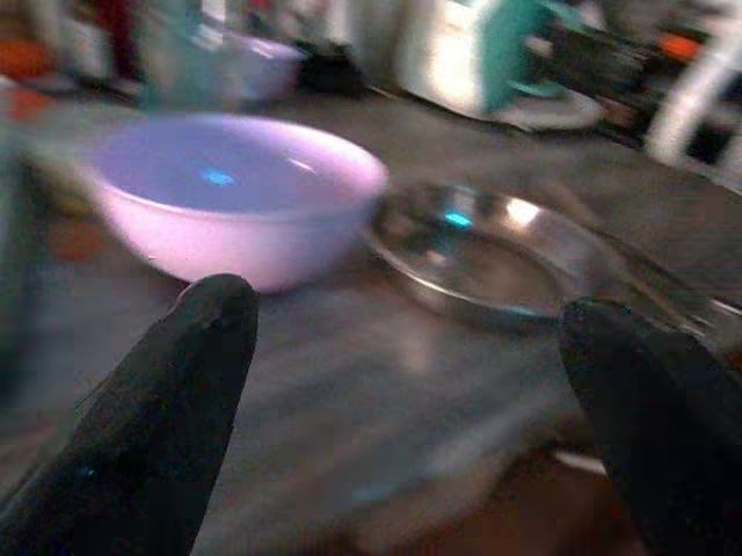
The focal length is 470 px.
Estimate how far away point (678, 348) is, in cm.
7.5
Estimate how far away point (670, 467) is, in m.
0.067
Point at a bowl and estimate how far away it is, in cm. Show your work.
Location: (295, 219)
Edge pixels: (85, 179), (368, 219)
Apparent size = √((368 − 85)² + (219 − 179)²) = 286 px
Actual size ≈ 12.6 cm
Depth = focal length × actual size ÷ apparent size = 470 × 12.6 ÷ 286 = 20.7 cm
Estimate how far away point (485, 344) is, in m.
0.236
